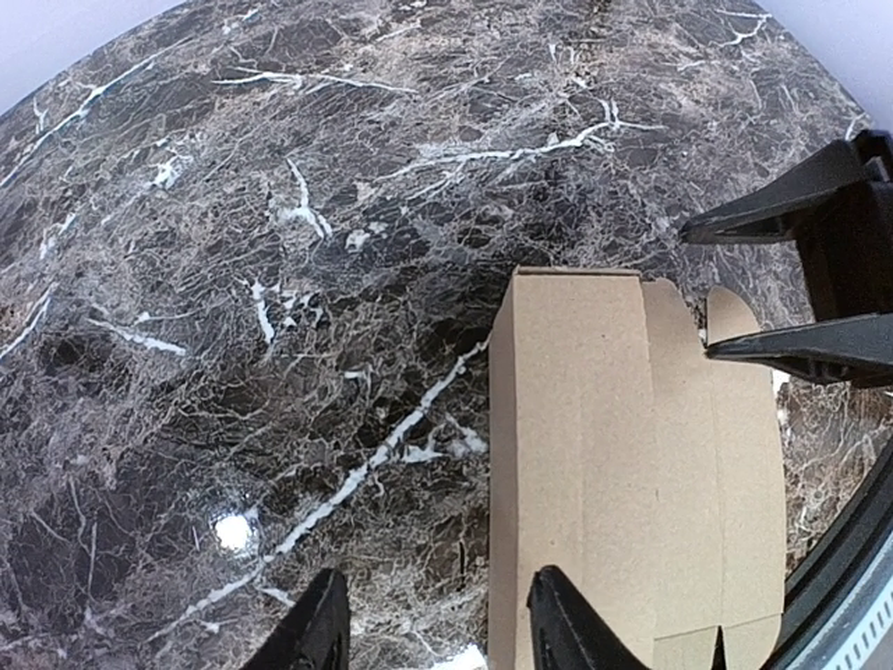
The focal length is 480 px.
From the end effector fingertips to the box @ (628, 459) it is 8.7 centimetres.
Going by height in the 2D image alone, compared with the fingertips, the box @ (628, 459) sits higher.
